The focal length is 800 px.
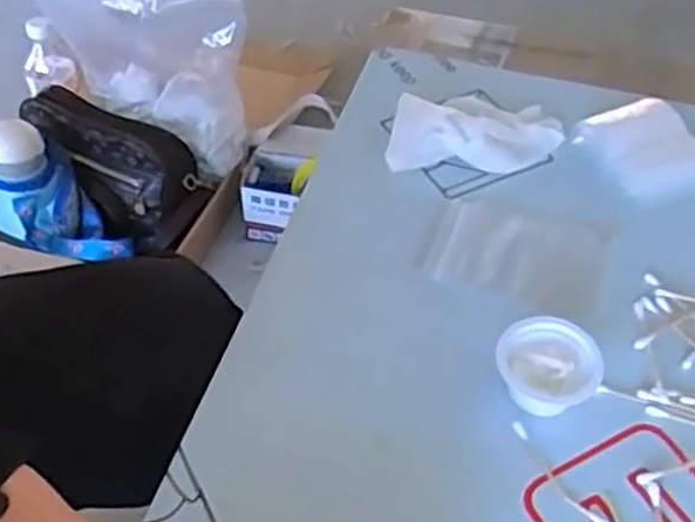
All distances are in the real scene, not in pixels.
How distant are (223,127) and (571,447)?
76.2 centimetres

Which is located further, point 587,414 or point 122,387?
point 122,387

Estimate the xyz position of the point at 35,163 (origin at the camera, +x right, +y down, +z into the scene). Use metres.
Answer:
(-0.379, -0.118, 0.977)

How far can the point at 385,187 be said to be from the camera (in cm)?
54.8

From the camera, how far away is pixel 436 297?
478 millimetres

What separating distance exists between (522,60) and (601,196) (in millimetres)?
167

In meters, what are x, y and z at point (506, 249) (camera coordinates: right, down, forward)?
(0.101, -0.007, 0.504)

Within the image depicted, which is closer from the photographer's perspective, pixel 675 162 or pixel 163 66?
pixel 675 162

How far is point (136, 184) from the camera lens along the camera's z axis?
40.16 inches

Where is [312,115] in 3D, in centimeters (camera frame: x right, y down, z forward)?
(-5.2, -21.5, 118.3)

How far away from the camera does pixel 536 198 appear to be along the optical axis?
0.534 metres

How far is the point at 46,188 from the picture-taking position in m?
0.981

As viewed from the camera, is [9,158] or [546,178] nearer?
[546,178]

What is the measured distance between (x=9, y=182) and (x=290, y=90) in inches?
21.28

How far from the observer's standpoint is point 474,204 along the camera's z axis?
52.8 cm

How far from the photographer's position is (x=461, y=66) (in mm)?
636

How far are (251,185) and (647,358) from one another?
70.0 cm

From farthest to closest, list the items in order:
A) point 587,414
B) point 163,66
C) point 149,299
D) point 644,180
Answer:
point 163,66 > point 644,180 > point 149,299 > point 587,414

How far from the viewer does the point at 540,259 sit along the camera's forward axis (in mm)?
496

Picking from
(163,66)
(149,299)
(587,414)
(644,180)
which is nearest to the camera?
(587,414)

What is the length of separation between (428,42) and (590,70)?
133 mm

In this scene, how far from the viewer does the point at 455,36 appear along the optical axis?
66.5 centimetres

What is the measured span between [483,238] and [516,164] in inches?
2.99
